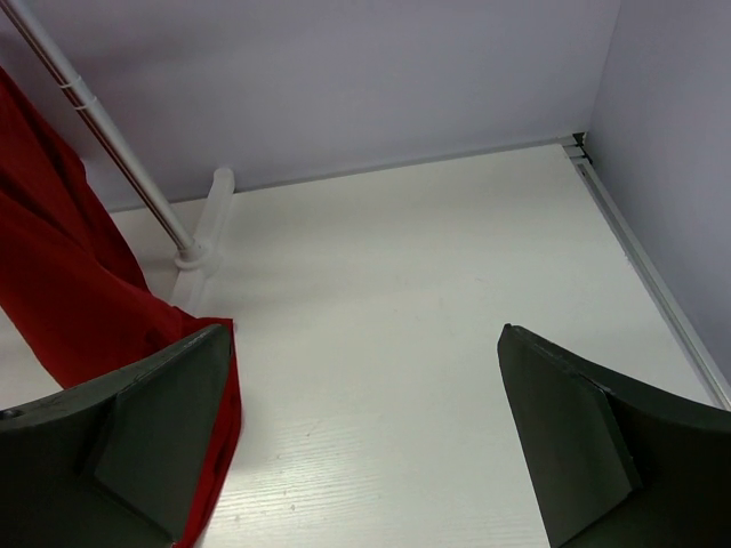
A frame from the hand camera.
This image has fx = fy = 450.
The cloth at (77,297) is on the left or the right of the end effector? Format: JSON
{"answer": "left"}
In the direction the gripper is pointing, how far off is the cloth? Measure in inches. Format: JSON
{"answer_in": 4.9}
